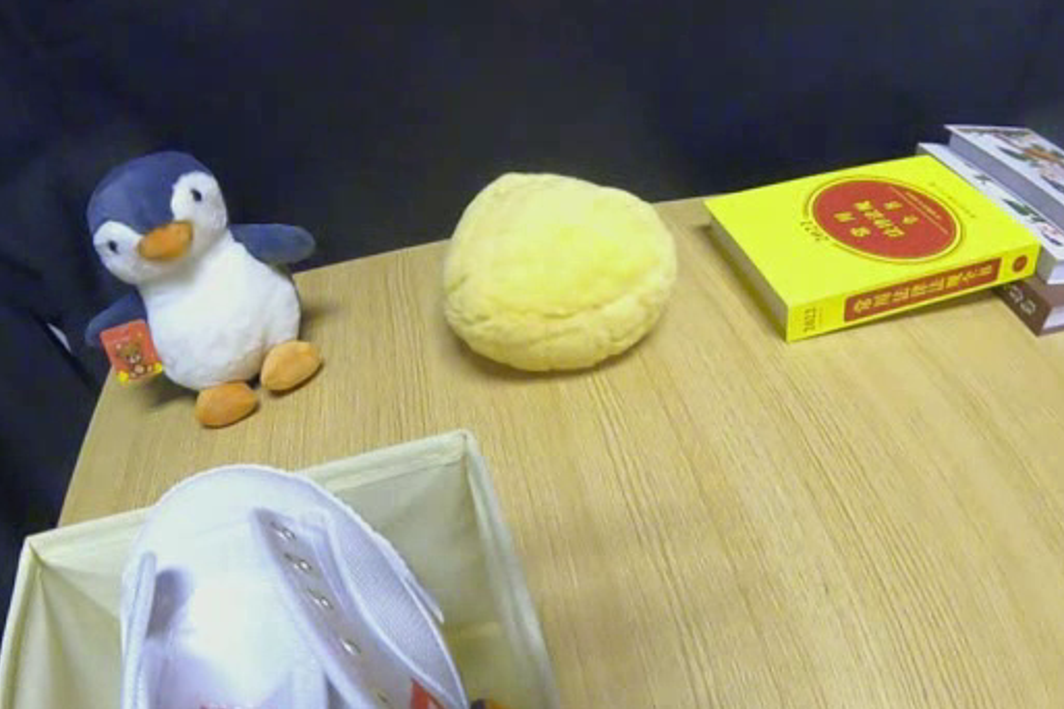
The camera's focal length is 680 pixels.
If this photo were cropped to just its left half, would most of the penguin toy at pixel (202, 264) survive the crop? yes
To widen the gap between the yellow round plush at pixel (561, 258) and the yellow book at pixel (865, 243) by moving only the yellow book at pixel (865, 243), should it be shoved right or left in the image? right
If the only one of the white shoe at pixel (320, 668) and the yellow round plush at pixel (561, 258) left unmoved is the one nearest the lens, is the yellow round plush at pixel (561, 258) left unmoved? no
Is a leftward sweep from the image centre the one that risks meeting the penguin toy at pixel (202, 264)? yes
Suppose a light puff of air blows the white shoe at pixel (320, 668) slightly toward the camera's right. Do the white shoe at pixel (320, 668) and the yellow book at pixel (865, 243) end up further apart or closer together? closer together
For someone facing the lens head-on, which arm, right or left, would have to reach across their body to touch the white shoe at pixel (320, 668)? left
